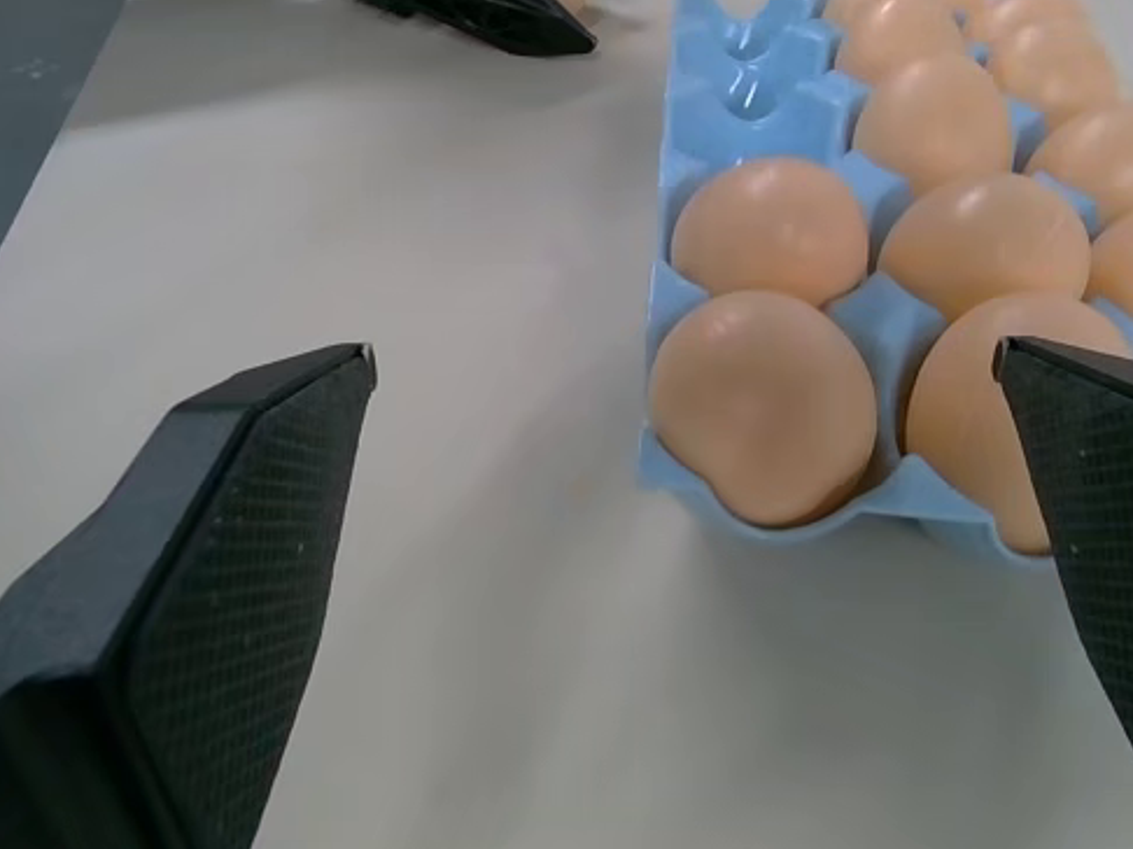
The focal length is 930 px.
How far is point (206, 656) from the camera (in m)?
0.064
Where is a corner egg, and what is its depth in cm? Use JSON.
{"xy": [758, 386], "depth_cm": 15.8}
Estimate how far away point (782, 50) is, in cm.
29.7
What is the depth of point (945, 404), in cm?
17.0
